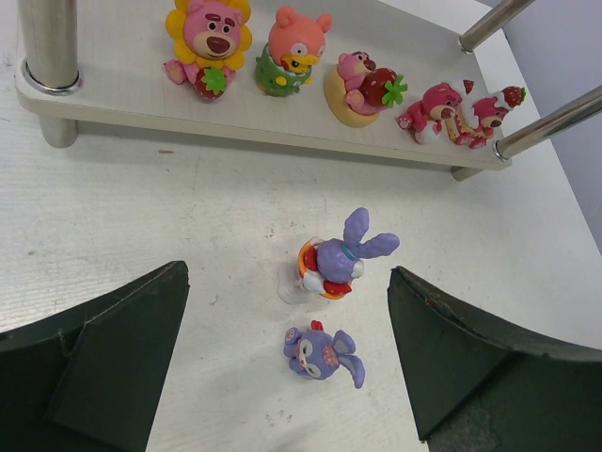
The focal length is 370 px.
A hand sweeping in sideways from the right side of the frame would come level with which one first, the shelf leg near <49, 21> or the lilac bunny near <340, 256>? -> the lilac bunny
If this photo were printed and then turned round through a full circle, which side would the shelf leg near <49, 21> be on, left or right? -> left
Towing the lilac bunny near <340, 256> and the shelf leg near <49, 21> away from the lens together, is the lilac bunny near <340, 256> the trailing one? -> no
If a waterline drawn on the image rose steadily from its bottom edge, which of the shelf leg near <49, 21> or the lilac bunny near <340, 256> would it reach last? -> the shelf leg
